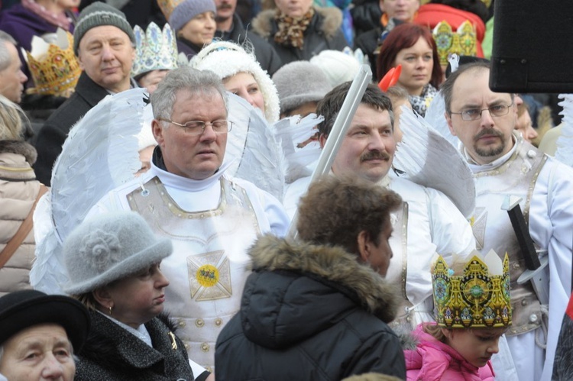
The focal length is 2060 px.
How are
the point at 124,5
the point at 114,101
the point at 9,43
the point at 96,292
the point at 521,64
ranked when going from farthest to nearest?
1. the point at 124,5
2. the point at 9,43
3. the point at 114,101
4. the point at 96,292
5. the point at 521,64

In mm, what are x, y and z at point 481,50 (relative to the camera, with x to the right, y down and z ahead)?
(1741, -1254, 18374)

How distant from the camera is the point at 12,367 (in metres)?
7.19

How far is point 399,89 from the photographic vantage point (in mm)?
11883

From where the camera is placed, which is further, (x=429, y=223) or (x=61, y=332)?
(x=429, y=223)

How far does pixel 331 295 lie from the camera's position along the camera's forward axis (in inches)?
259

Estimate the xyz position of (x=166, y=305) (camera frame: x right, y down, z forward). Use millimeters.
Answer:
(-534, 508, 9140)

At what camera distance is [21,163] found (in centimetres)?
1076

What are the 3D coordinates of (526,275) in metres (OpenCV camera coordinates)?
(1.28, 0.45, 10.97)

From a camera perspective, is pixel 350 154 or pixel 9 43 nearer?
pixel 350 154

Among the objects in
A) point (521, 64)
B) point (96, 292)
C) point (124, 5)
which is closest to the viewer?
point (521, 64)

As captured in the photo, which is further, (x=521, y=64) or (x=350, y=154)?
(x=350, y=154)

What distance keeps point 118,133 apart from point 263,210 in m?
0.89

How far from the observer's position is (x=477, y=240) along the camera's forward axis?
1115 cm

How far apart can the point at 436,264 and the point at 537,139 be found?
786cm

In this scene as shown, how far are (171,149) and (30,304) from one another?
2311mm

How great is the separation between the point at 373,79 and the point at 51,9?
2717mm

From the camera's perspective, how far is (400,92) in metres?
11.8

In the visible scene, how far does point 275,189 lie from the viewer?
10.4 metres

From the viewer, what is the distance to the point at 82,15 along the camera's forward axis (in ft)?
44.6

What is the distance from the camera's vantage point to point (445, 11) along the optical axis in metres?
18.1

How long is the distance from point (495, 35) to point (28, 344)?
2045 mm

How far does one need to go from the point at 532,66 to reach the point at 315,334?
111cm
